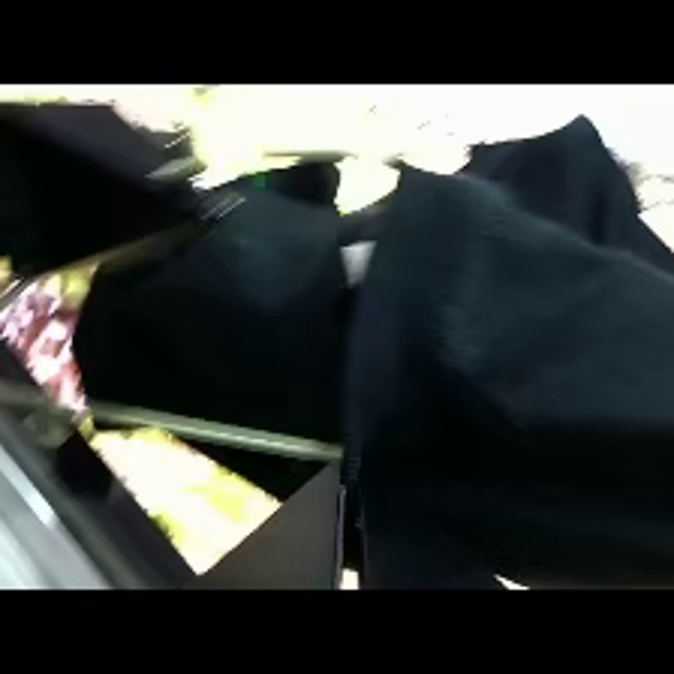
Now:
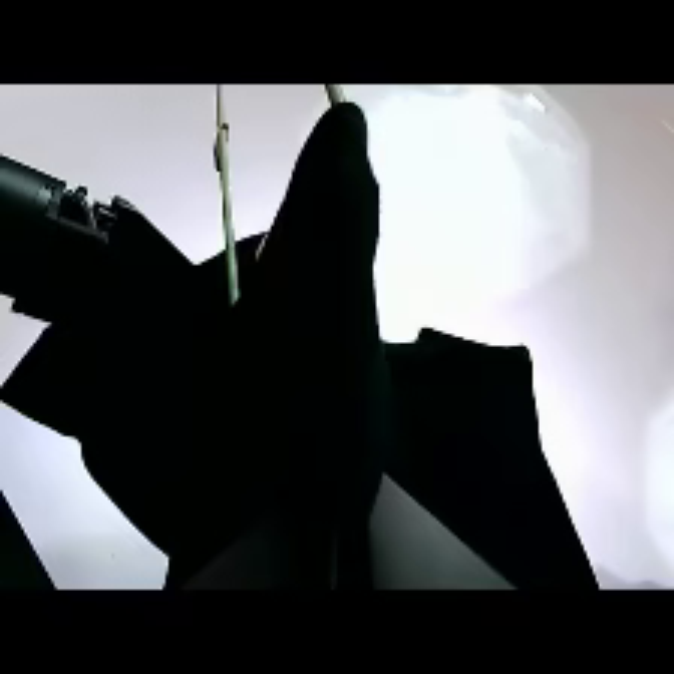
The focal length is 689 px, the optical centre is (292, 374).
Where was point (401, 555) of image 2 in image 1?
on the gripper
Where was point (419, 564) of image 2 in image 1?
on the gripper
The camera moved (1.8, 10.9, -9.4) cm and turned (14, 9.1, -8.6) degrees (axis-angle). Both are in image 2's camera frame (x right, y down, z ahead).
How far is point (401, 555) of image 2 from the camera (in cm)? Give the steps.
In image 1: it moves with the camera, so can't triangulate
Estimated depth: about 11.3 cm
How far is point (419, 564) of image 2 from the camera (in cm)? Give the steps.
In image 1: it moves with the camera, so can't triangulate
Estimated depth: about 11.0 cm
